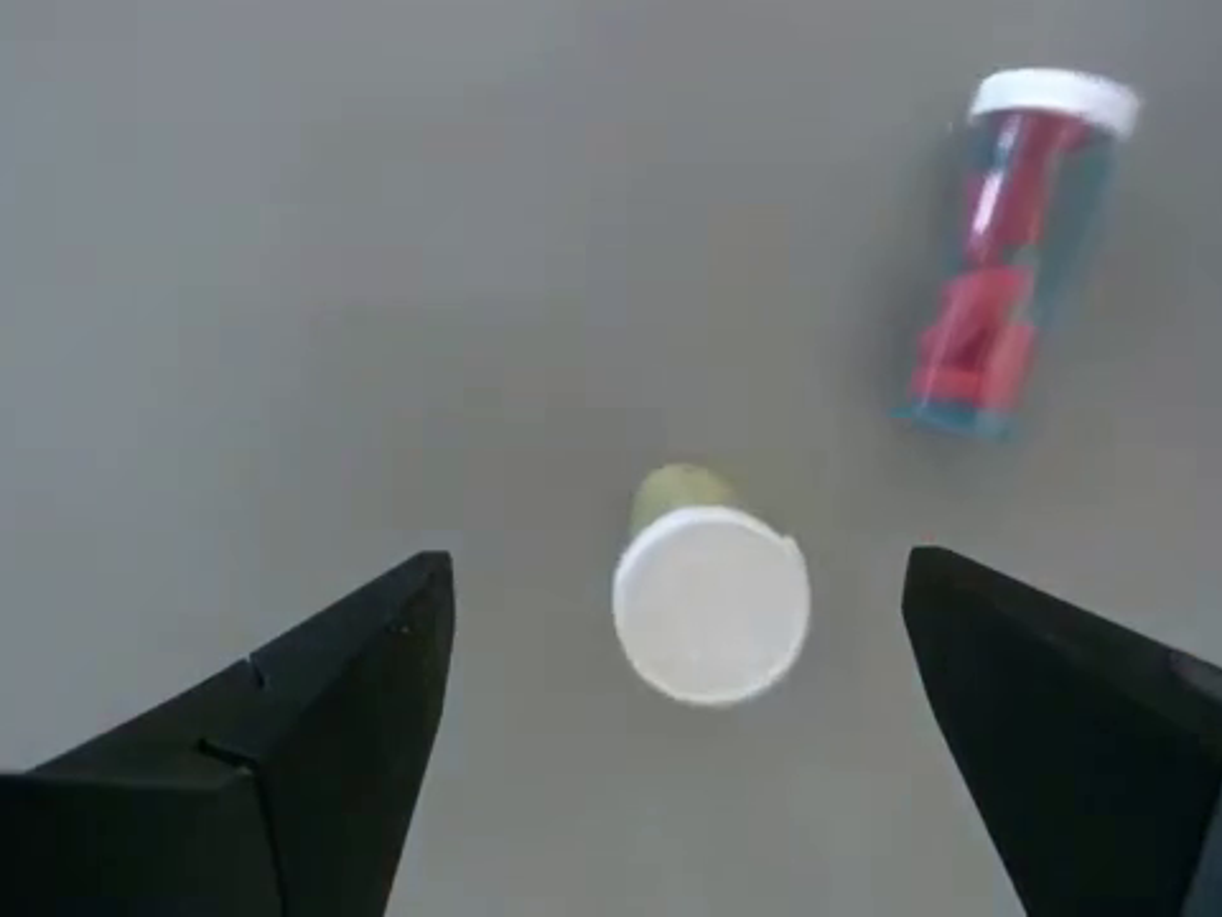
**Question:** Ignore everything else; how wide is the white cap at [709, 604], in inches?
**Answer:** 0.9 in

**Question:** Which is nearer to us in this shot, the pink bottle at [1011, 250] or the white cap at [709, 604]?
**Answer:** the white cap

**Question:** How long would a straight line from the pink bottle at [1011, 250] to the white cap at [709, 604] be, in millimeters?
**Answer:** 86 mm

